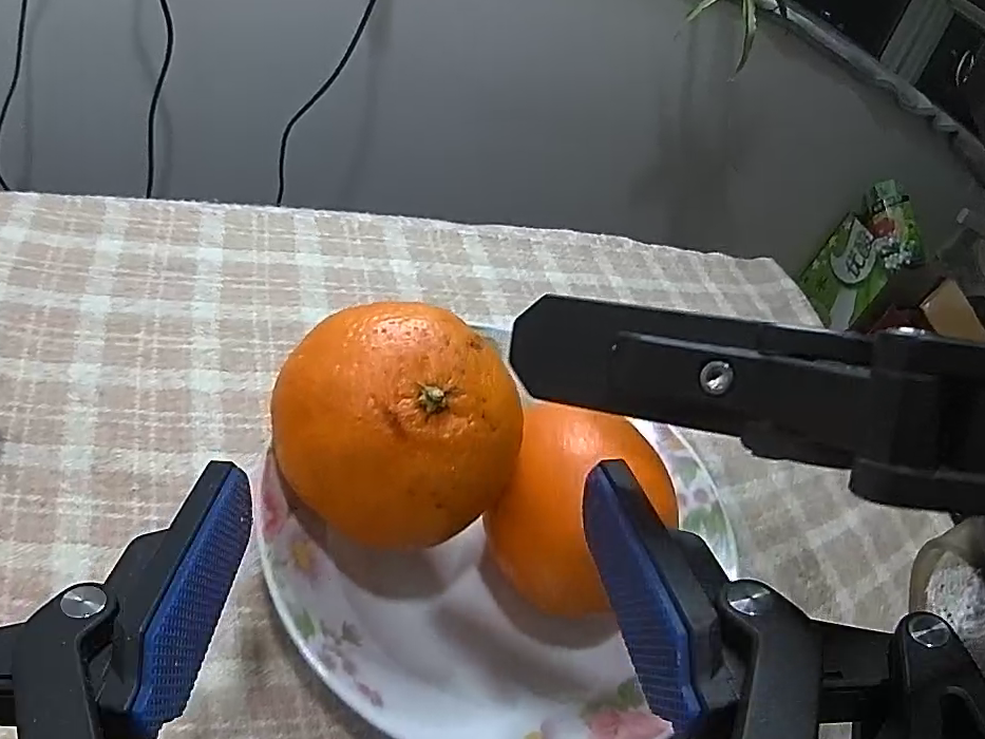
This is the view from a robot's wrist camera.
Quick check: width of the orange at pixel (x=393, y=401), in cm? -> From the image, the width of the orange at pixel (x=393, y=401) is estimated at 7.1 centimetres.
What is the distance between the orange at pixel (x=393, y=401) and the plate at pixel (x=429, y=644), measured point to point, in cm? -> The vector from the orange at pixel (x=393, y=401) to the plate at pixel (x=429, y=644) has a length of 8.7 centimetres.
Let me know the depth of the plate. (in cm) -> From the look of it, the plate is 18.9 centimetres from the camera.
